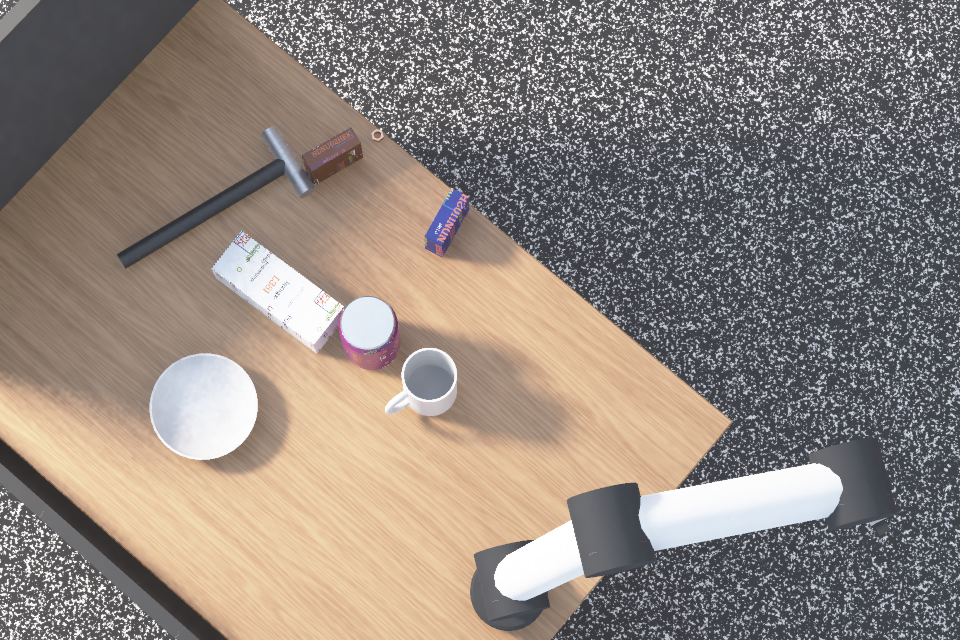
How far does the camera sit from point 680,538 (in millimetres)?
2189

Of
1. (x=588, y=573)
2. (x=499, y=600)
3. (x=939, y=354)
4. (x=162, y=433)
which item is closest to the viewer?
(x=588, y=573)

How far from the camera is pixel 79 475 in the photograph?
9.100 feet

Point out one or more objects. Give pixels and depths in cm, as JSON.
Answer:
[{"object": "bowl", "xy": [203, 406], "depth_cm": 279.2}]

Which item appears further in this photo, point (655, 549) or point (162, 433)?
point (162, 433)

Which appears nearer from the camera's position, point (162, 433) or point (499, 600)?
point (499, 600)

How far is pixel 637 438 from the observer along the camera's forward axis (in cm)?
279.2

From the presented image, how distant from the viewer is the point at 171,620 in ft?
8.628

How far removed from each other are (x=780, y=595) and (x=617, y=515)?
1495mm

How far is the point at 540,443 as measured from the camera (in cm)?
278.9

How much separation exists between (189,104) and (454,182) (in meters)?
0.925

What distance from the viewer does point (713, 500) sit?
219.4 cm

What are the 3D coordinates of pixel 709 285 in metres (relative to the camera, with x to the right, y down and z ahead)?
(0.429, -0.065, 3.696)

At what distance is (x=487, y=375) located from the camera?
2.810 meters

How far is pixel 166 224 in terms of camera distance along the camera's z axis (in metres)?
2.833

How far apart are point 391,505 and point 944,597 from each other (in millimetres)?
1281

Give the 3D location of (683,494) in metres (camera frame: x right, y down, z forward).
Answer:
(0.226, 0.194, 2.198)

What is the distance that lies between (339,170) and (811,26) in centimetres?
131.0
